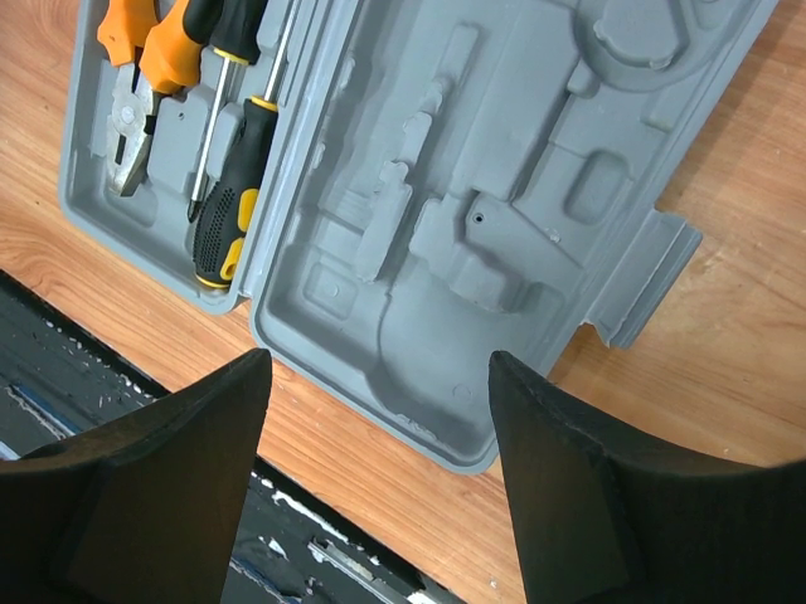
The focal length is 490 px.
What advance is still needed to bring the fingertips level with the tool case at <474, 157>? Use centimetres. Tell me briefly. Close to 6.6 cm.
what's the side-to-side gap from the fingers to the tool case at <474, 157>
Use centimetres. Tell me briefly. For the tool case at <474, 157>: 3.2 cm to the right.
